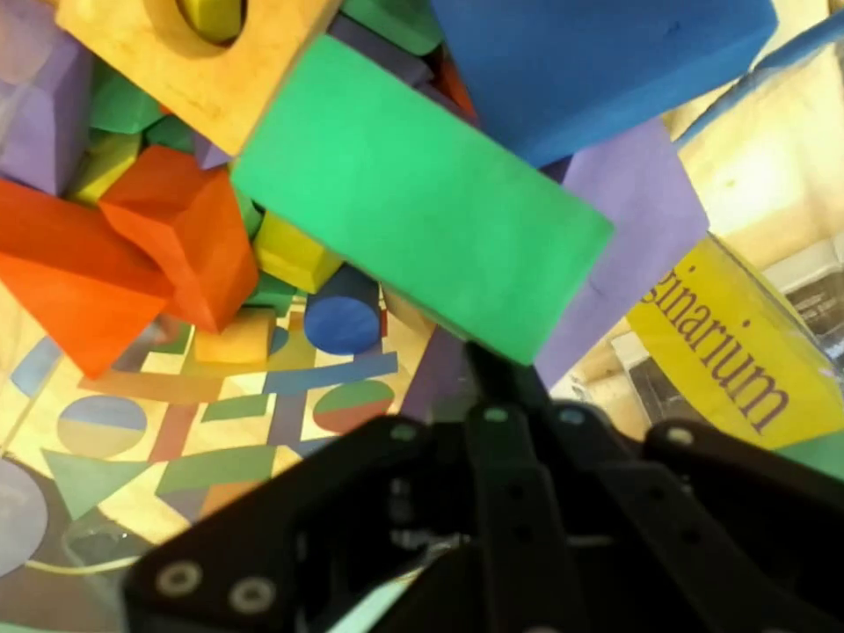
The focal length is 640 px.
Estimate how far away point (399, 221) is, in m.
0.145
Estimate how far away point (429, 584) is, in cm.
8.6
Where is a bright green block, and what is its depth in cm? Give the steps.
Location: (367, 165)
Opposite edges: (272, 103), (570, 299)
Size in the image = sqrt((570 - 272)**2 + (299 - 103)**2) = 357 px
Actual size ~ 8.0 cm
Distance = focal length * actual size / size in the image = 640 * 8.0 / 357 = 14.3 cm
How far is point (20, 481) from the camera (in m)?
0.244
